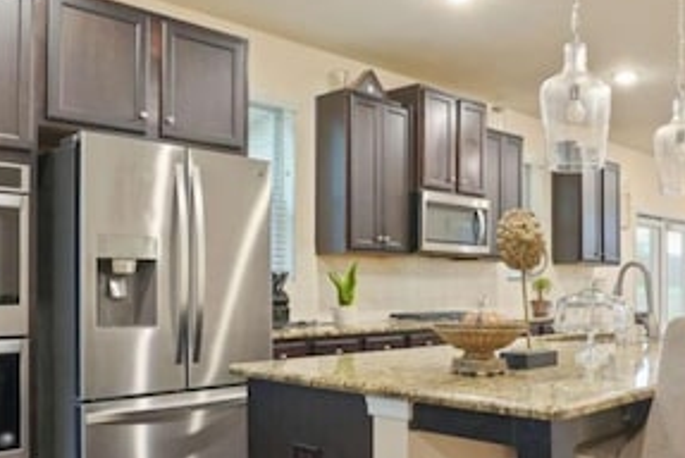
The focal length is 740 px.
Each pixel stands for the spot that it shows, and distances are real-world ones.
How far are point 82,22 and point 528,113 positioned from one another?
424 centimetres

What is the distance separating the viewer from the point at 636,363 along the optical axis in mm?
2219

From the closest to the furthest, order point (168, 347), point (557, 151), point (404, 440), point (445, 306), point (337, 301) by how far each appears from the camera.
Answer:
point (404, 440) < point (557, 151) < point (168, 347) < point (337, 301) < point (445, 306)

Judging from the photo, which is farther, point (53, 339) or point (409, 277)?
point (409, 277)

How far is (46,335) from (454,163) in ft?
9.17

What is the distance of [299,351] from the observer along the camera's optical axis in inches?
149

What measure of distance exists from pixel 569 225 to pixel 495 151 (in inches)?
59.2

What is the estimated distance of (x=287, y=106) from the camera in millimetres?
4692

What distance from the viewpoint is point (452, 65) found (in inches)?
204

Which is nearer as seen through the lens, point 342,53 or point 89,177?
point 89,177

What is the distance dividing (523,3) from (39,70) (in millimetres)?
2371

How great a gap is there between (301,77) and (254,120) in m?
0.43

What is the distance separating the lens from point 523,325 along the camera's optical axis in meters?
1.99

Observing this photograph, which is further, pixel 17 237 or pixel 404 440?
pixel 17 237

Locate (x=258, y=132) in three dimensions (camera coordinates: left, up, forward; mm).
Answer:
(476, 575, 4679)

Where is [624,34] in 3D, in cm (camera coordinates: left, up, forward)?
(-171, 118, 434)

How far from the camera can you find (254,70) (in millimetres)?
4553

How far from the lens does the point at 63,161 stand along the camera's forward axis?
3.23 meters

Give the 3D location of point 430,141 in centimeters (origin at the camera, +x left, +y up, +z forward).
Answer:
(-60, 57, 488)

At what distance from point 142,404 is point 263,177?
45.3 inches

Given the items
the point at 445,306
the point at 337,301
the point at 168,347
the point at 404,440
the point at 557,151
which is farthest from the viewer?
the point at 445,306

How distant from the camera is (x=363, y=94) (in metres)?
4.61

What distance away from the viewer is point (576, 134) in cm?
268
